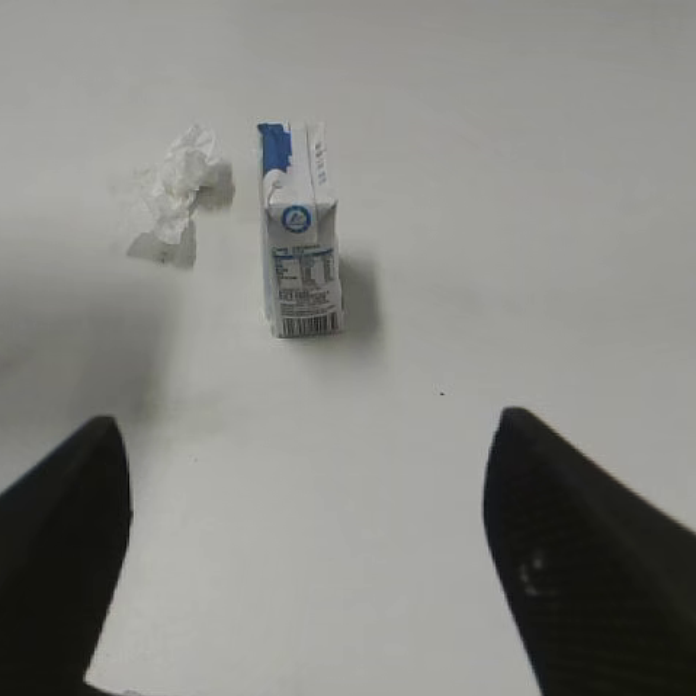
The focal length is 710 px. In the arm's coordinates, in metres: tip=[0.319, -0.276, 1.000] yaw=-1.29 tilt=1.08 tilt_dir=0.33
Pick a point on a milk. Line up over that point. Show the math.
Milk: pixel (302, 241)
Going straight down, the gripper lands at: (351, 691)
Offset right in the picture: about -0.011 m
Offset up in the picture: about 0.170 m
Picture right, in the arm's axes = (cos(yaw), sin(yaw)) = (cos(-1.29), sin(-1.29)) = (0.277, -0.961)
Picture up, in the arm's axes = (-sin(yaw), cos(yaw)) = (0.961, 0.277)
Move = offset right * picture right + offset up * picture up = -0.011 * (0.277, -0.961) + 0.170 * (0.961, 0.277) = (0.160, 0.058) m
Target = tip + move = (0.319, -0.276) + (0.160, 0.058) = (0.479, -0.218) m
Distance to move = sqrt(0.160^2 + 0.058^2) = 0.170 m
Lined up before the move (within 0.02 m)? 0.170 >= 0.02, so no
